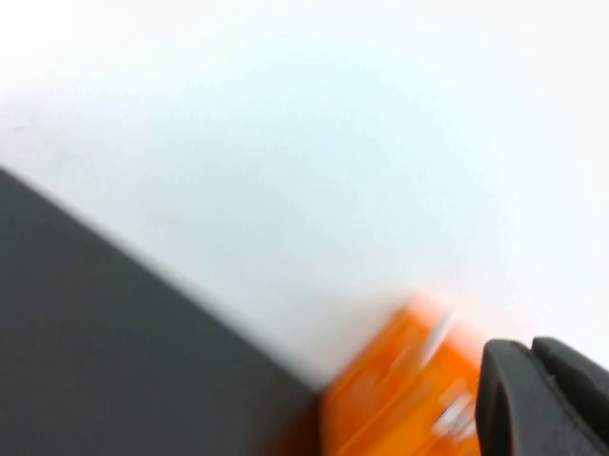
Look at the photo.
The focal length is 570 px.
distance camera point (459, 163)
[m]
Its depth is about 0.429 m.
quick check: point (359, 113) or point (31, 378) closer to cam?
Point (31, 378) is the nearer one.
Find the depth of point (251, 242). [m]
0.491 m or so.
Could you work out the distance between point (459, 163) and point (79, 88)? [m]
That's roughly 0.311 m.
